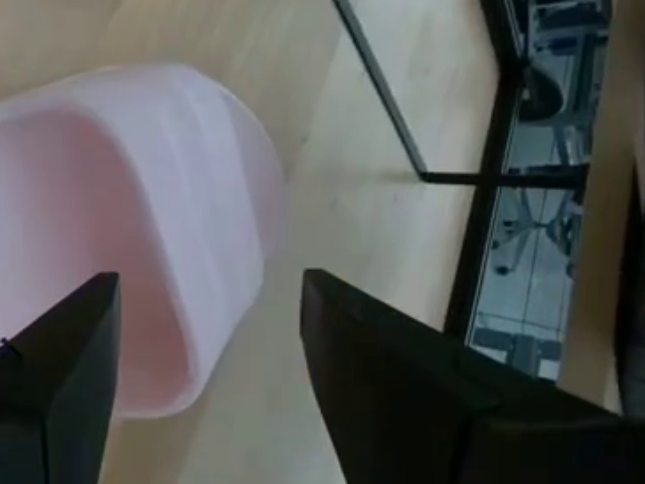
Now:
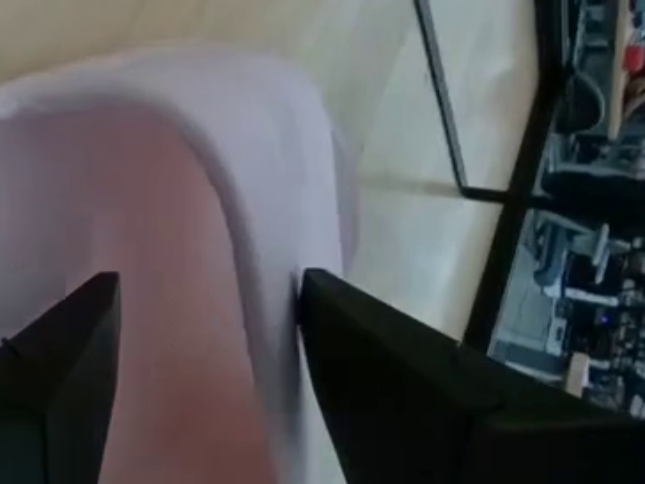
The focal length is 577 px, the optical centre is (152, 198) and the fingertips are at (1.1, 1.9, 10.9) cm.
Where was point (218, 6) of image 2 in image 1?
[159, 35]
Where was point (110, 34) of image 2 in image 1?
[76, 61]
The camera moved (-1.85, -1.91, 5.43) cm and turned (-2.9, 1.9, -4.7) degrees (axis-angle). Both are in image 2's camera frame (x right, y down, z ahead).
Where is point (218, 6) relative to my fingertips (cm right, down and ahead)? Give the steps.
Match in image 1: (159, 35)
Lens distortion: small
With the camera's turn undone = (159, 35) rotated by (2.9, -1.9, 4.7) degrees = (155, 3)
Parallax in x = 155 - 218 = -63 px
Pixels from centre = 155 - 152 = 3 px
Depth = (focal length · move right - pixels from centre · move ahead) / parallax = (577 · (-1.85) - 3 · 5.43) / (-63) = (-1067.45 - 16.29) / (-63) = -1083.74 / (-63) = 17.2 cm
Right of the camera = (x - centre x) · depth / focal length = (218 - 152) · 17.2 / 577 = 2.0 cm
Down from the camera = (y - centre y) · depth / focal length = (6 - 198) · 17.2 / 577 = -5.7 cm
From the fingertips = (right, down, depth) - fingertips = (2.0, -5.7, 17.2) - (1.1, 1.9, 10.9) = (0.9, -7.6, 6.3) cm
Would closing now pinch that exact spot? no
